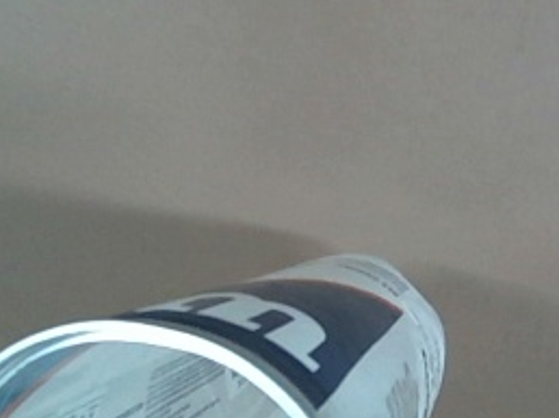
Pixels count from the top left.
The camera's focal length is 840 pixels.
spatial distance the point at (x=239, y=241) to the tennis can at (x=183, y=414) (centimeters) = 16.9
the point at (x=466, y=416) range from camera (centimeters) = 40.0
nearer of the tennis can at (x=183, y=414) and the point at (x=239, y=241) = tennis can at (x=183, y=414)
farther from camera (the point at (x=120, y=406) vs the point at (x=308, y=354)) = point at (x=120, y=406)
nearer item, the point at (x=50, y=150) vs the point at (x=399, y=325) = point at (x=399, y=325)
the point at (x=330, y=196) depth from viewpoint (centimeters) = 39.1
distance from the point at (x=120, y=406) to the point at (x=308, y=354) (centimeters) = 7.0
